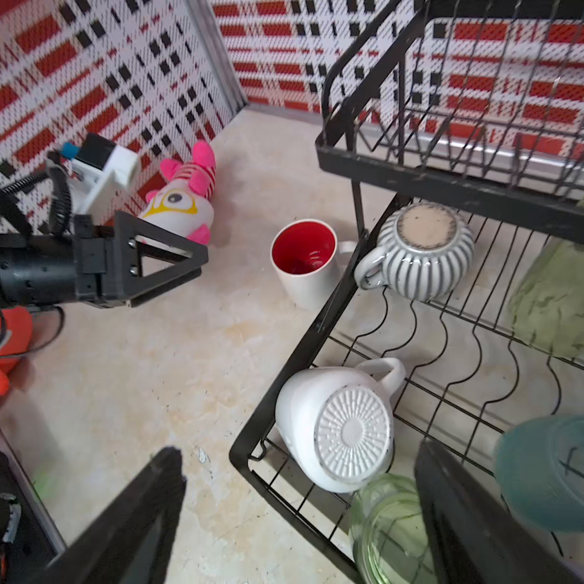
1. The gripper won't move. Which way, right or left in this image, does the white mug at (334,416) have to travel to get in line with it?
left
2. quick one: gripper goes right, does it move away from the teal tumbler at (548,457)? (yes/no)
no
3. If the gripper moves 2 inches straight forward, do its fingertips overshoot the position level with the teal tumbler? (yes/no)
no
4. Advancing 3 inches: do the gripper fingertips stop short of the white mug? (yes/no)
yes
